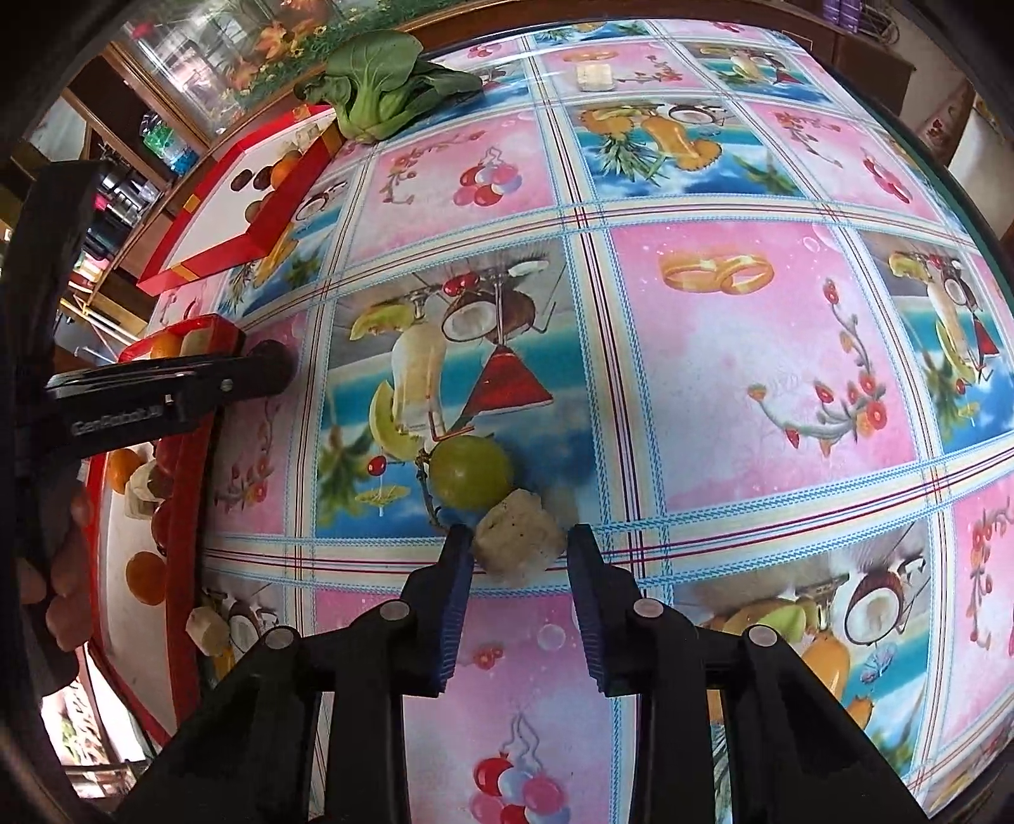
- What's the grasp width for the green grape-like fruit at pixel x=469, y=470?
- 0.029 meters
